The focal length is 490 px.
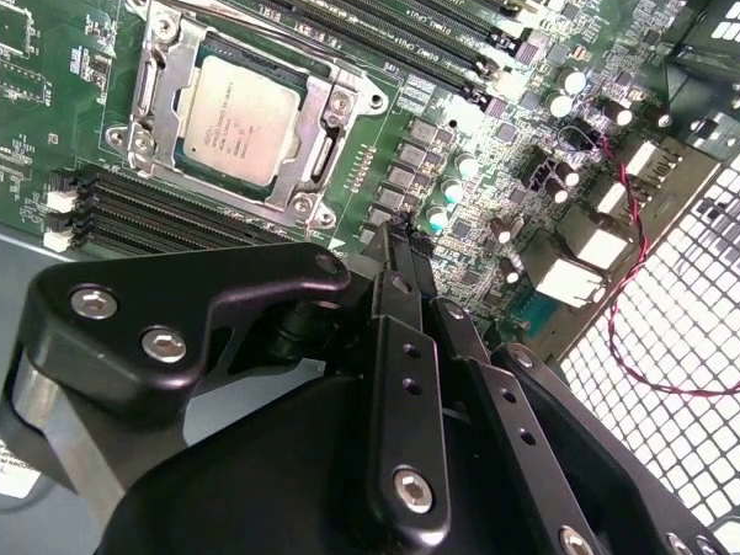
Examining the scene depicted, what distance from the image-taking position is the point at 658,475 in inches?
5.96

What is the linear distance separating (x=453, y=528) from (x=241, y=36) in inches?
6.98

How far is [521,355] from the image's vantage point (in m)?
0.120

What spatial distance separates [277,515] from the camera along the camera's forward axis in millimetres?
60

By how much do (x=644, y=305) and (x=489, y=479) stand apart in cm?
13.4

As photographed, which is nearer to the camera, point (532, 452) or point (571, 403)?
point (532, 452)

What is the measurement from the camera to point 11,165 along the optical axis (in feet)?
0.686

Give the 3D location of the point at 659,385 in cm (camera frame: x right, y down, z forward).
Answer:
(9.7, 3.6, 16.3)

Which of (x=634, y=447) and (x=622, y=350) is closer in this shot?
(x=634, y=447)

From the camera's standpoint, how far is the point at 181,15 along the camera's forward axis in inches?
6.84

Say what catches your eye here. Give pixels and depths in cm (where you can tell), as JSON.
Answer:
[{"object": "thin red-and-black wire", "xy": [637, 213]}, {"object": "perforated panel", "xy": [695, 355], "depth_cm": 15.5}, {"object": "cpu cover", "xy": [330, 134], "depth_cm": 19.7}]

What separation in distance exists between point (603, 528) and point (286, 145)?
16.6 centimetres

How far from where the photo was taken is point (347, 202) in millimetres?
217

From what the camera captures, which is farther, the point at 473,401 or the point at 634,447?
the point at 634,447

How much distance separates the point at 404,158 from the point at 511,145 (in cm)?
4.5

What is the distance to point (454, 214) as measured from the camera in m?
0.220

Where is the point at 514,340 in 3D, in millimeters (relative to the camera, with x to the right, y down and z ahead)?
(73, 32, 247)

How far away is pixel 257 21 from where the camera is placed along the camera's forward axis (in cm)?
17.8
